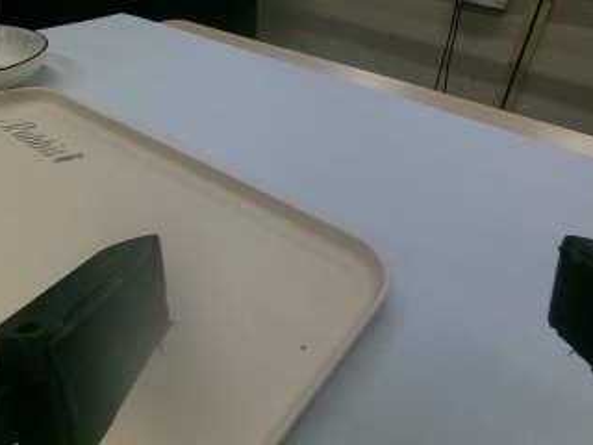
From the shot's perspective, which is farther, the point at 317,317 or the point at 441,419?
the point at 317,317

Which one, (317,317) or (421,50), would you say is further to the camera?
(421,50)

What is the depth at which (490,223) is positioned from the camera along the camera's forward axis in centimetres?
25.6

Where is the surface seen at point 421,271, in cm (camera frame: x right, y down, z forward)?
(7.0, 2.8, 22.2)

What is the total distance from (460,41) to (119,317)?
1.457 m

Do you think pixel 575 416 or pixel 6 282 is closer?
pixel 575 416

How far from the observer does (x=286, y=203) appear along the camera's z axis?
0.251 meters

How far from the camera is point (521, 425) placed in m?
0.156

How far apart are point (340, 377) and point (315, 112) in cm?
26.6

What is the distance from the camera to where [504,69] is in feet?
4.066

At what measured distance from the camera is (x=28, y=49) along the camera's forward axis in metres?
0.427

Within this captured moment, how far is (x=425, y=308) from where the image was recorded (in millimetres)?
202

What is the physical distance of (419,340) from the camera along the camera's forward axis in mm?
188

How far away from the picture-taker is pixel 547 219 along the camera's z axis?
260 millimetres

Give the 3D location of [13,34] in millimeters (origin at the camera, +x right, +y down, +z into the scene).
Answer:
(-296, -198, 440)

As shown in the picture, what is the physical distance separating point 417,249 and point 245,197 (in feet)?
0.373

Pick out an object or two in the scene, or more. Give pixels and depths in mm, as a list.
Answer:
- plate [13, 47]: 433 mm

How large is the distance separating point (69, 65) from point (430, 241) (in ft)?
1.411
